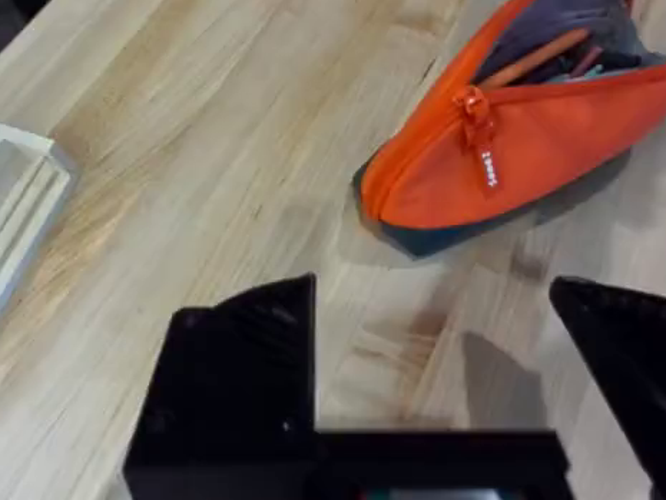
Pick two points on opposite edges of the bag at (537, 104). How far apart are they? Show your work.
Physical span ≈ 22.4 cm
Edges: (394, 241), (629, 18)
Span in pixels = √((629 - 394)² + (241 - 18)²) = 324 px
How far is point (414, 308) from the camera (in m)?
0.34
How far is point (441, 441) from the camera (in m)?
0.11
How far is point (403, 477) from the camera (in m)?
0.10
